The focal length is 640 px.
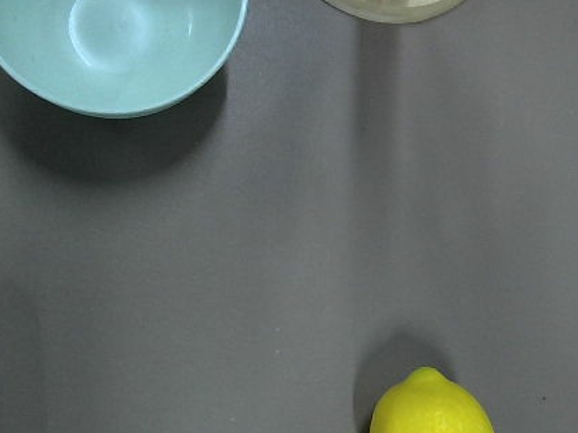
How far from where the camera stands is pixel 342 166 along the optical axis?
37.8cm

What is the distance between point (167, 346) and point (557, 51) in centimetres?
30.3

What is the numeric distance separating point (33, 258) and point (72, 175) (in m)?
0.05

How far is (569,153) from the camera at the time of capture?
407 millimetres

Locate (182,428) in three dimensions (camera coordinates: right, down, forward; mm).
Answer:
(-58, 115, 341)

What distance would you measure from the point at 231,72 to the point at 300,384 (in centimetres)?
18.4

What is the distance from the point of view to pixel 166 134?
0.36 meters

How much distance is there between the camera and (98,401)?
335 mm

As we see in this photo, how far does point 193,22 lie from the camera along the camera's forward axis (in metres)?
0.35

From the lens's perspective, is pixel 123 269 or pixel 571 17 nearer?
pixel 123 269

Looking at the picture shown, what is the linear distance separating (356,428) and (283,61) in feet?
0.71

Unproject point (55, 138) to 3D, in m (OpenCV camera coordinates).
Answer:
(-0.129, -0.043, 0.349)

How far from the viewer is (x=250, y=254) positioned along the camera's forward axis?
361 millimetres

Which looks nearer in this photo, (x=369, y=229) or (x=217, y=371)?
(x=217, y=371)

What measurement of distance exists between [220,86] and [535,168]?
0.20 meters

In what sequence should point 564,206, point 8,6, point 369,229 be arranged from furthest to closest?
point 564,206 > point 369,229 > point 8,6

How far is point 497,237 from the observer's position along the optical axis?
0.39 metres

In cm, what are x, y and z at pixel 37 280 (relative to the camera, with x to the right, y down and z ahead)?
(-13.5, 3.5, 33.7)

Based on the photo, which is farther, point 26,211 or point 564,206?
point 564,206

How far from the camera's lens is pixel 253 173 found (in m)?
0.37

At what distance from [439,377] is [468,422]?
0.03 metres

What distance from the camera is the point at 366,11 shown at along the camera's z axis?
1.286 ft

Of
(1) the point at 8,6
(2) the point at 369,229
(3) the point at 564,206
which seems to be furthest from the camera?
(3) the point at 564,206
